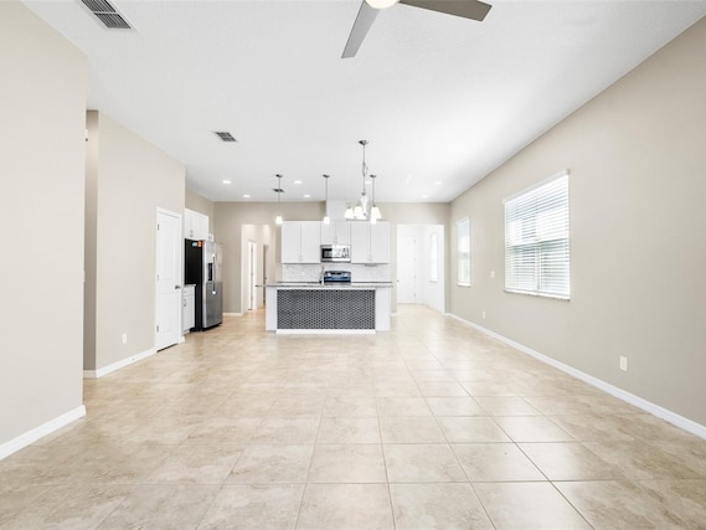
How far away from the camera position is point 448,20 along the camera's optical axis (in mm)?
2519

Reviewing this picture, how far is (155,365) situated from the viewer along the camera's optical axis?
4.62m

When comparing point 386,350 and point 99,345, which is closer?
point 99,345

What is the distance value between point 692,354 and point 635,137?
70.7 inches

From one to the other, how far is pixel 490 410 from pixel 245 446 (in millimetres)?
1933

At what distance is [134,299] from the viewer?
475cm

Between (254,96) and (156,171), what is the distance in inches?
93.2

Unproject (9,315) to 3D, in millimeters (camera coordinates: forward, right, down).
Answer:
(2419, -2144, 318)

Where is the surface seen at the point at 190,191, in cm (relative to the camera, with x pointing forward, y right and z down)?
(819, -349, -158)

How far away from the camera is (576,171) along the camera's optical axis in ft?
12.9

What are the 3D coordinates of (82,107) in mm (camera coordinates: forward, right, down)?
(3065, -2151, -1256)

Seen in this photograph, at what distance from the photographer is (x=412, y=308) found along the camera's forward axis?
441 inches

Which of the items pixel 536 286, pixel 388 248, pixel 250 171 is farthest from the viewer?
pixel 388 248

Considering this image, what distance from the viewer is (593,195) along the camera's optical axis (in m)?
3.64

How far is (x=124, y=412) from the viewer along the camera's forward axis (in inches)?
123

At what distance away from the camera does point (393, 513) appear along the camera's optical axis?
177 centimetres

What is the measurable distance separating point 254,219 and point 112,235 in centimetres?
509

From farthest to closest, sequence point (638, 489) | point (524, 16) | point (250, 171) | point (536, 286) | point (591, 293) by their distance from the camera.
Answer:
1. point (250, 171)
2. point (536, 286)
3. point (591, 293)
4. point (524, 16)
5. point (638, 489)

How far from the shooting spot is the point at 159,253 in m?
5.35

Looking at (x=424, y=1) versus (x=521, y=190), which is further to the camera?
(x=521, y=190)

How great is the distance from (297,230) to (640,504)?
297 inches

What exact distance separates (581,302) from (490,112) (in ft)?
7.32

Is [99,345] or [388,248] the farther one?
[388,248]
